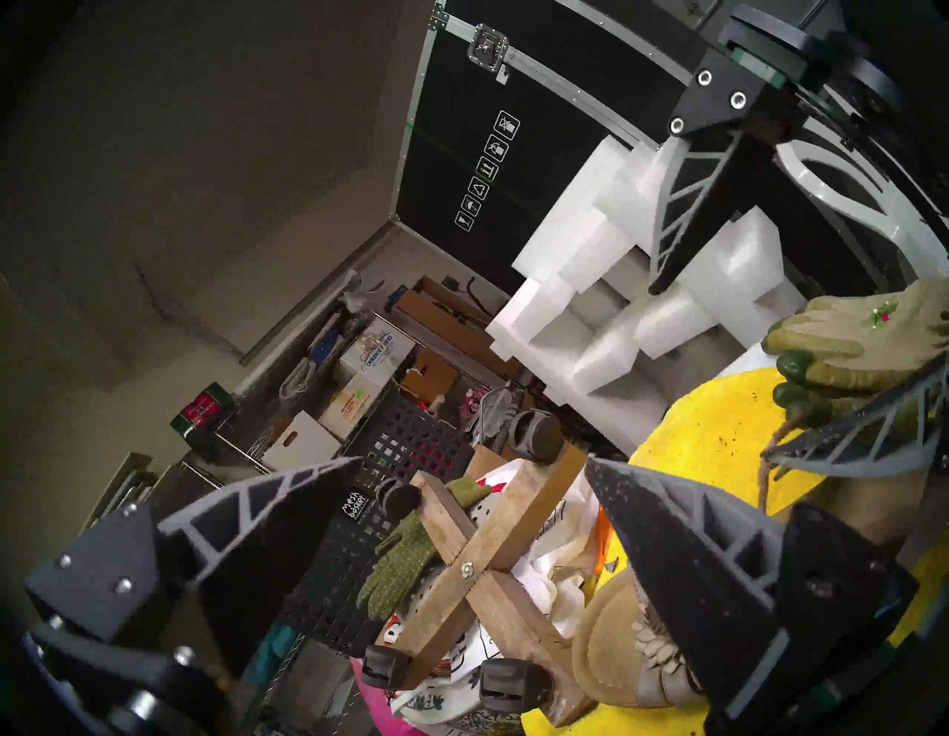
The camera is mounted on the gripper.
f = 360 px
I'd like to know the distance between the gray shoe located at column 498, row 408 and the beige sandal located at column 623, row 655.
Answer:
1733 mm or so.
